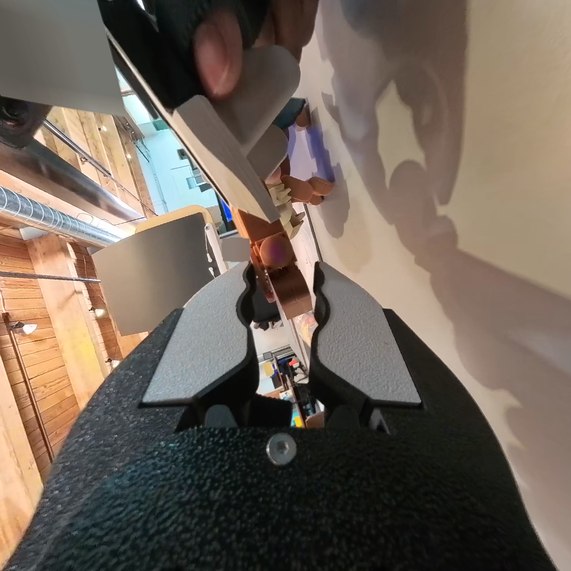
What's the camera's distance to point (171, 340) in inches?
about 3.1 inches
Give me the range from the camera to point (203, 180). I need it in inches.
about 114.4 inches
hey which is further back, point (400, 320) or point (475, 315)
point (475, 315)
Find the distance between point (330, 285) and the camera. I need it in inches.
about 4.2 inches
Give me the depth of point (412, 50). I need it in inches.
about 4.3 inches
